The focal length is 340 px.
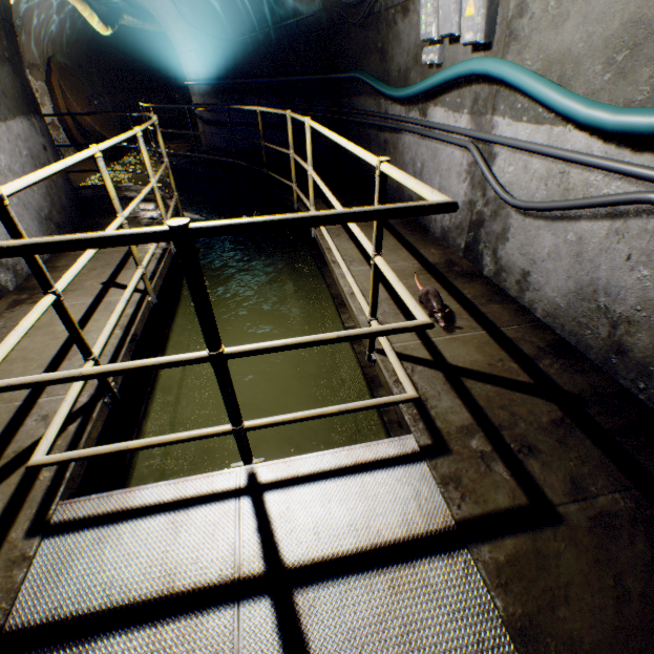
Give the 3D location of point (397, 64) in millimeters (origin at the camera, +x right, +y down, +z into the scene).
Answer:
(885, -3321, 4255)

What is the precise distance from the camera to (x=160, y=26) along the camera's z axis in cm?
1362

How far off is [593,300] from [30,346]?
4.05 meters

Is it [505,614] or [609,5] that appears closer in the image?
[505,614]

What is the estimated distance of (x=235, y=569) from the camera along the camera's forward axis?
1370 millimetres

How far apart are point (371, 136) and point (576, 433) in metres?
5.08

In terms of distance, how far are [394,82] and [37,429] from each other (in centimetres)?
523

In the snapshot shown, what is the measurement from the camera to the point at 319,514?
1534 mm

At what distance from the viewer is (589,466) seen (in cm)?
168

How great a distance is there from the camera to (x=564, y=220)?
2.33m

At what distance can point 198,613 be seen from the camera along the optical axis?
1259 mm

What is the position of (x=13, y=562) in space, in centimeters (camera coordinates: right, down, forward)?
(-132, 99, 139)

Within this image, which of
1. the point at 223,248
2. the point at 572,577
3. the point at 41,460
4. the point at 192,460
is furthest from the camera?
the point at 223,248

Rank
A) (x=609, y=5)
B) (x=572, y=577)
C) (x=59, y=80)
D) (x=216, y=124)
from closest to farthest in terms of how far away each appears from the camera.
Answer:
(x=572, y=577), (x=609, y=5), (x=216, y=124), (x=59, y=80)

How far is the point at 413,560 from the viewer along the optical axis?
4.54ft

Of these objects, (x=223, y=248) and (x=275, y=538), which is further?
(x=223, y=248)

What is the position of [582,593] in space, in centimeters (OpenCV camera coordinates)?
(95, 100, 127)

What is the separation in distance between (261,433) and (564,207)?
113 inches

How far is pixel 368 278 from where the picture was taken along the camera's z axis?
329cm

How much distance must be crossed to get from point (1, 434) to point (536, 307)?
371 centimetres

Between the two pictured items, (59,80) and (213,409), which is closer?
(213,409)

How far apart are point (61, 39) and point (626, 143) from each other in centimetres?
1592

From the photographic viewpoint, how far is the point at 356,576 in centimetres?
134
